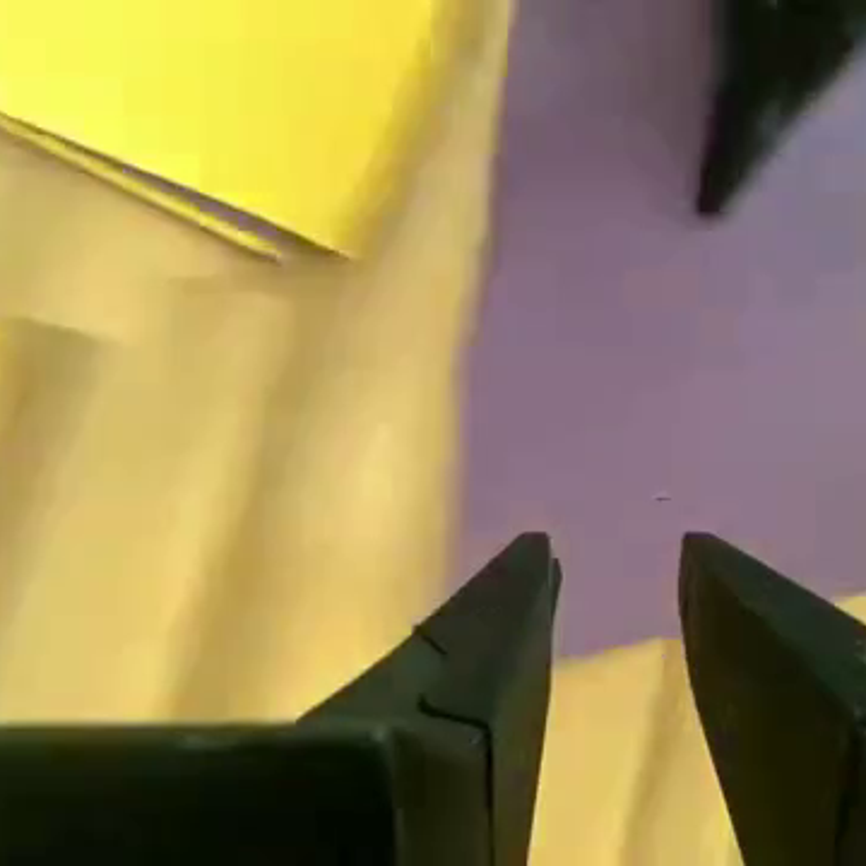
The lateral move that lines the hand up with the purple sheet at 790,376 is 9 cm right.
From the lens, the top yellow sheet at 253,97 is about 32 cm away.
The along-axis distance from the fingertips to the purple sheet at 790,376 works out to 23 cm.
To line up with the top yellow sheet at 253,97, the gripper must shift left.
